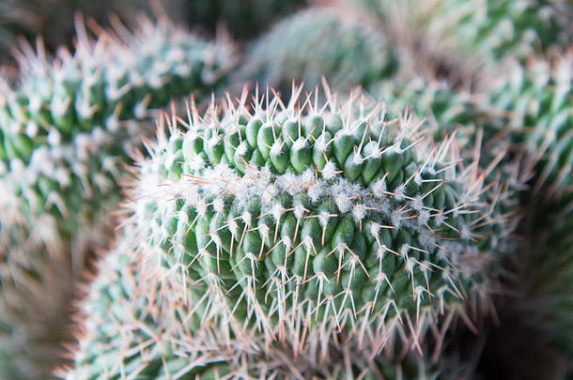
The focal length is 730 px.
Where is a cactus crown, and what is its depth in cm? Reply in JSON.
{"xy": [317, 220], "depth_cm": 16.1}
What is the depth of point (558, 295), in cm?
20.8
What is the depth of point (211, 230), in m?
0.163
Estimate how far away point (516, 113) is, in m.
0.210
